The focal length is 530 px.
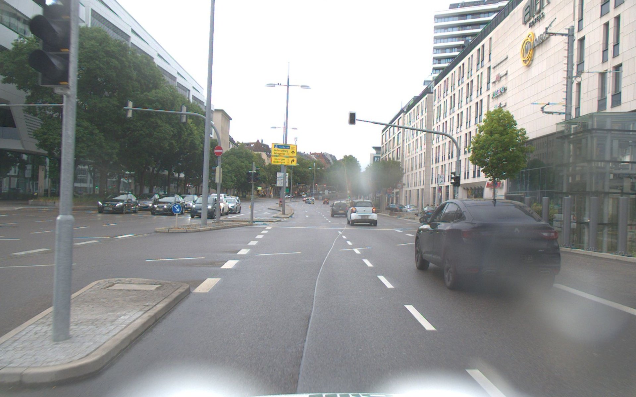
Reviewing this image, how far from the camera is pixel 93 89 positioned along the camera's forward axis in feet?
168

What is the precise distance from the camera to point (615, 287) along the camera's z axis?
392 inches

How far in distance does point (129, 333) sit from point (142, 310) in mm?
1191

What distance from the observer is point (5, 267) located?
460 inches

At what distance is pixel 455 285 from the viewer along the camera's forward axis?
9248mm

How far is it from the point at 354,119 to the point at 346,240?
13268 mm

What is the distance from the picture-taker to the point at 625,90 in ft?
114

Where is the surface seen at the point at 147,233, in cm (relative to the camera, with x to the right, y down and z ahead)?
(-731, 151, 2224)

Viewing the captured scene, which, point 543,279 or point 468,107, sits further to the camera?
point 468,107

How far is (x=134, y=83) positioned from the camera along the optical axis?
5067 centimetres

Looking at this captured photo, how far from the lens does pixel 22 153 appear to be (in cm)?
5734

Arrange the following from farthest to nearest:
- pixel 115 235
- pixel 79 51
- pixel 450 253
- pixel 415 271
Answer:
pixel 115 235 > pixel 415 271 > pixel 450 253 > pixel 79 51

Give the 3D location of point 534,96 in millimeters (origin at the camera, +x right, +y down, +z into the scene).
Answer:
(19516, -8761, 49452)

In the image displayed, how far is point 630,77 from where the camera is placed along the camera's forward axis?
34366mm

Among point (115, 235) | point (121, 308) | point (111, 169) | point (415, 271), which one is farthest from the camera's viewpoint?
point (111, 169)

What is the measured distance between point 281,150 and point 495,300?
45522mm

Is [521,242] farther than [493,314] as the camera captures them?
Yes

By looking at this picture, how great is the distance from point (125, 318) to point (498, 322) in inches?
188

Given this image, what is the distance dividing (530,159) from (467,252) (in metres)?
29.7

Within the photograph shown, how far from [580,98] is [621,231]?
29136 mm

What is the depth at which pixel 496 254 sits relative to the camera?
8188 mm

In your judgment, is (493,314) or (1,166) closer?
(493,314)

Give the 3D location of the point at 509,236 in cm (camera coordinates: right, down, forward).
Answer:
(288, 61, 826)
